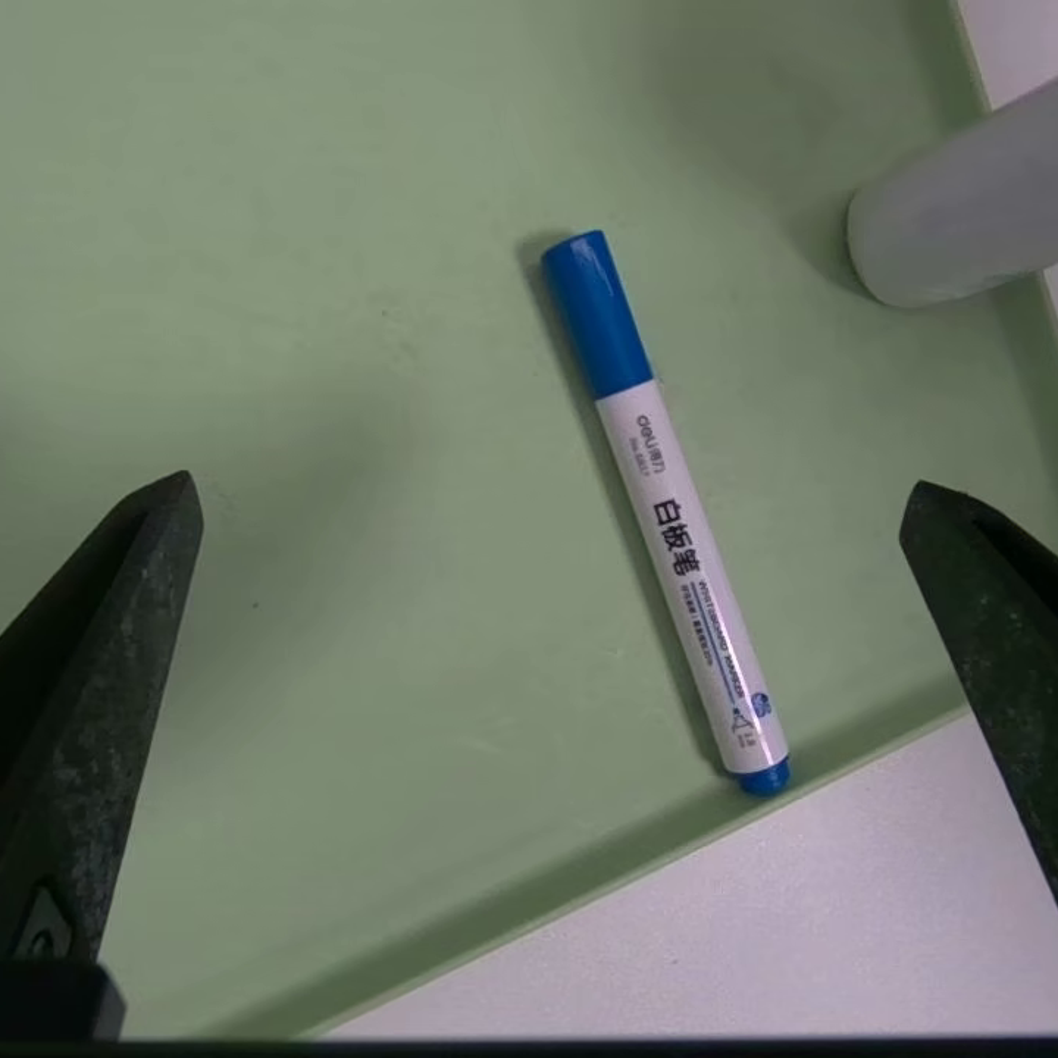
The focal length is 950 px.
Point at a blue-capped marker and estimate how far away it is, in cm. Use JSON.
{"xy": [584, 281], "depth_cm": 22.4}
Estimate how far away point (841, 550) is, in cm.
25.4
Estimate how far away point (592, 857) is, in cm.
24.1
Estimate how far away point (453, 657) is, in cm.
23.3
